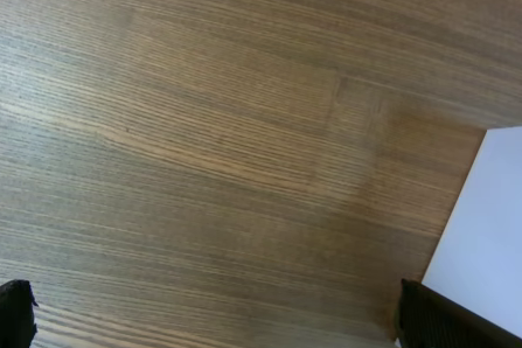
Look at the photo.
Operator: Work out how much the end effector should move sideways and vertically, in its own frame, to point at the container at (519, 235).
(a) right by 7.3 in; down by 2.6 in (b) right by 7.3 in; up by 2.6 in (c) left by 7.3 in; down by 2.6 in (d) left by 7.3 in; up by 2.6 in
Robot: (a)
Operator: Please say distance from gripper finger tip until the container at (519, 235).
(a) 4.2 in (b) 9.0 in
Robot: (b)
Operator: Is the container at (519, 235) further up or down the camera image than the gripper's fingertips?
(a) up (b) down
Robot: (a)
